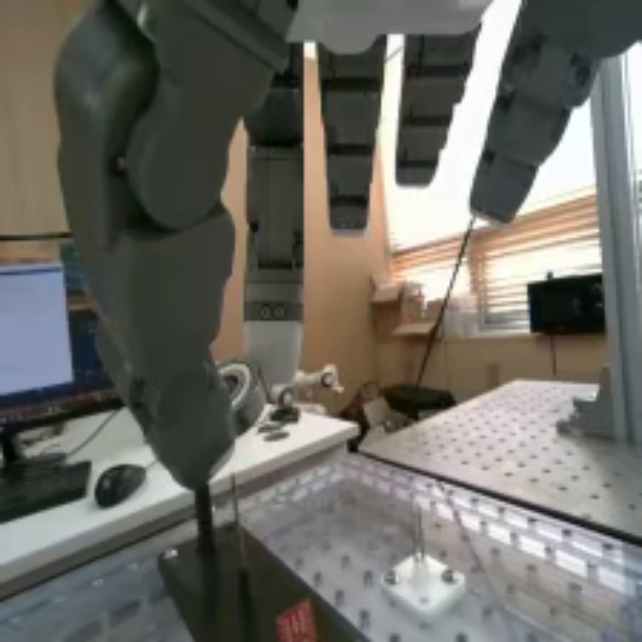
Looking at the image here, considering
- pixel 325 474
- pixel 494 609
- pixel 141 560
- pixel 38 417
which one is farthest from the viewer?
pixel 38 417

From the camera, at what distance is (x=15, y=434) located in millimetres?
811

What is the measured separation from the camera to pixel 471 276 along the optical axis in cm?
293.4

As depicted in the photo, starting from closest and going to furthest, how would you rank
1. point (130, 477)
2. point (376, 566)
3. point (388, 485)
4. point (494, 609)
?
1. point (494, 609)
2. point (376, 566)
3. point (388, 485)
4. point (130, 477)

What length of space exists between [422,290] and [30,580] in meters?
3.165

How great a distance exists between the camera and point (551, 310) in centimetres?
231.4

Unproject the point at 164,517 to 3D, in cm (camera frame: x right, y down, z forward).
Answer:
(-25.8, 24.0, 62.9)

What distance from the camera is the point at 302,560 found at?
11.62 inches

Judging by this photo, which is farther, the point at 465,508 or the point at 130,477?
the point at 130,477

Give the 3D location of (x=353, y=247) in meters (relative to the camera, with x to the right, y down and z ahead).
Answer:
(0.259, -0.485, 3.529)

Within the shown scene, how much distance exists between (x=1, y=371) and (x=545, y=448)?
997 millimetres

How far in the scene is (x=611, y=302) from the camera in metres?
0.415

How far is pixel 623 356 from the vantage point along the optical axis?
409mm

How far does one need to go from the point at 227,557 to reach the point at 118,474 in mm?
453

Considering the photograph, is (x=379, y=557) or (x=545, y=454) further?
(x=545, y=454)

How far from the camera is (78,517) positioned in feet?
2.006

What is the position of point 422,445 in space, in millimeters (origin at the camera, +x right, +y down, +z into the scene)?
(122, 118, 490)

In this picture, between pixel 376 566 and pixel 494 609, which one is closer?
pixel 494 609

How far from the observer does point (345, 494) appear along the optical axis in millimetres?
394

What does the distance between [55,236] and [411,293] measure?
112.12 inches

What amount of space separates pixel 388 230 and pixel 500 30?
1517 mm

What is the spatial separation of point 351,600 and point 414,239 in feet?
11.375

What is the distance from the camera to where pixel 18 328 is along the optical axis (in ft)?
2.747
